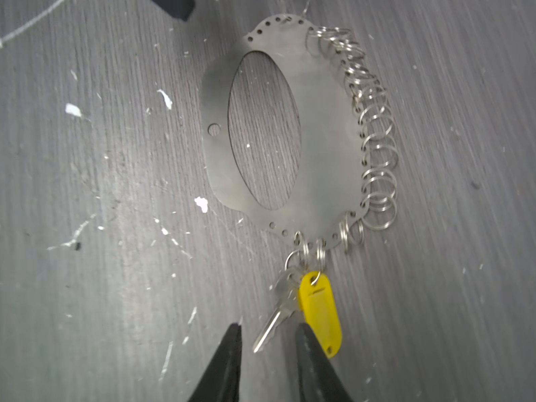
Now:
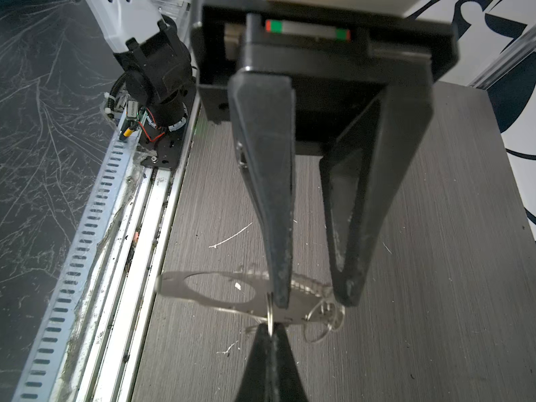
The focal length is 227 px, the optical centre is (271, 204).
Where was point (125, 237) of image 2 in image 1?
out of view
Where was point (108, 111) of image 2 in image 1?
out of view
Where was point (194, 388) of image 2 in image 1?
[10, 330]
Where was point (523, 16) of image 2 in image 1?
out of view
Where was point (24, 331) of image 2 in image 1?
out of view
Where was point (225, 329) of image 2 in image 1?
[63, 199]
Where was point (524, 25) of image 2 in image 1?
out of view
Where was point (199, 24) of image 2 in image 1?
moved
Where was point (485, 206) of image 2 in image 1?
out of view
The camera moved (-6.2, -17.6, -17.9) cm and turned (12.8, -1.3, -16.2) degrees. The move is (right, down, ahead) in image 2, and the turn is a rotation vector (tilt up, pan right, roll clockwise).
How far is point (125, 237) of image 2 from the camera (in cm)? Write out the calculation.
Match in image 1: out of view, so can't triangulate
Depth ≈ 34.6 cm
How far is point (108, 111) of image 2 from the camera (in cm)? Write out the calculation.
Match in image 1: out of view, so can't triangulate
Depth ≈ 40.6 cm
